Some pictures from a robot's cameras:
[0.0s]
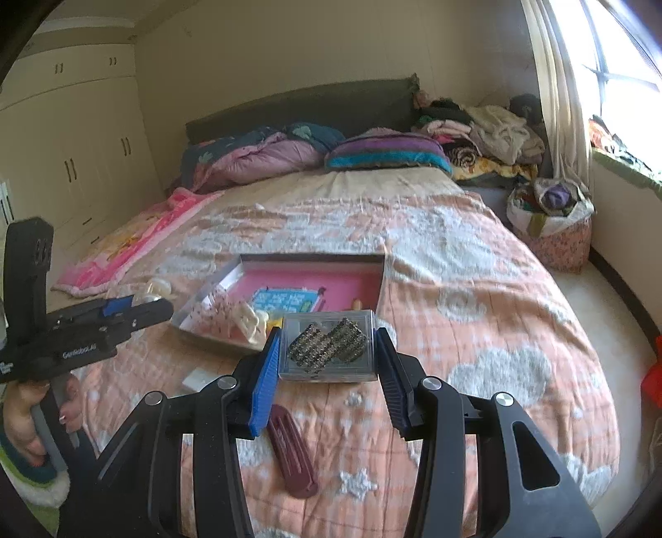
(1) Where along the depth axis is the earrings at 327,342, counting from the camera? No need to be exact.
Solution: roughly 11 centimeters
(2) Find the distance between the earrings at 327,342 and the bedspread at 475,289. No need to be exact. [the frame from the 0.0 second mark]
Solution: roughly 31 centimeters
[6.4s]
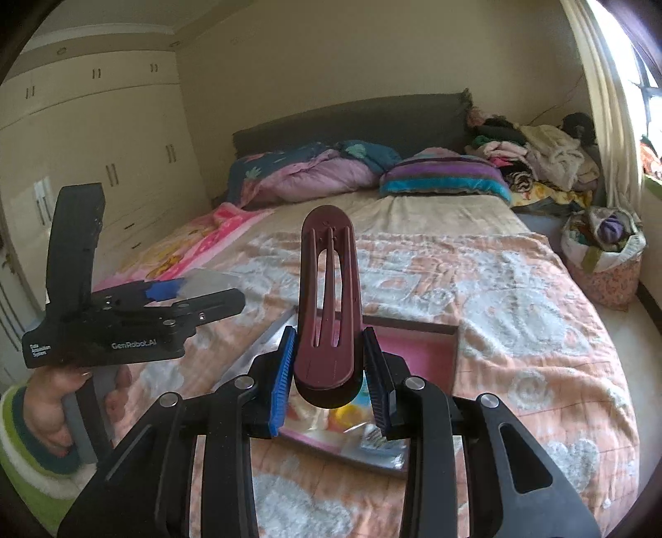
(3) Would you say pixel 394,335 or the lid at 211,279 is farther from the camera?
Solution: pixel 394,335
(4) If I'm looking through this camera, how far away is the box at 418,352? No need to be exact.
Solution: roughly 35 centimeters
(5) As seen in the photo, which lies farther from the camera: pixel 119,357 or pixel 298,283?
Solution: pixel 298,283
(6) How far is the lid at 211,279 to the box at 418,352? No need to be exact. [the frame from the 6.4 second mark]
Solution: roughly 30 centimeters
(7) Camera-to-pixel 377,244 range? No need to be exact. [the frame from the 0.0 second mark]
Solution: roughly 53 centimeters
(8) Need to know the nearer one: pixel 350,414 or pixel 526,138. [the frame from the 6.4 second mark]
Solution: pixel 350,414
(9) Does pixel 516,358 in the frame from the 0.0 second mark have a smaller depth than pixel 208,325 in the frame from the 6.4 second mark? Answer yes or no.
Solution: yes
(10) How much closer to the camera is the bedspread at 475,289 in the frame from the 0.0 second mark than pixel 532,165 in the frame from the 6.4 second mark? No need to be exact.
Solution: 73 centimeters
